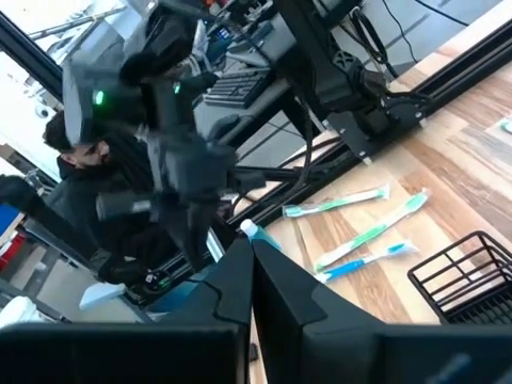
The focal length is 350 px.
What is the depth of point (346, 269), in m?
0.49
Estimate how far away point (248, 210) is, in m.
0.76
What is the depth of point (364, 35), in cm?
141.9
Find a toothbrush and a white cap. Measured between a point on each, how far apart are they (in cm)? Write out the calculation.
Toothbrush: at (415, 203), depth ≈ 48.8 cm
White cap: at (246, 225), depth ≈ 59.6 cm
Gap in the image plane ≈ 23.3 cm
Depth gap = 59.6 - 48.8 = 10.8 cm
Distance = √(gap in the image plane² + depth gap²) = √(23.3² + 10.8²) = 25.7 cm
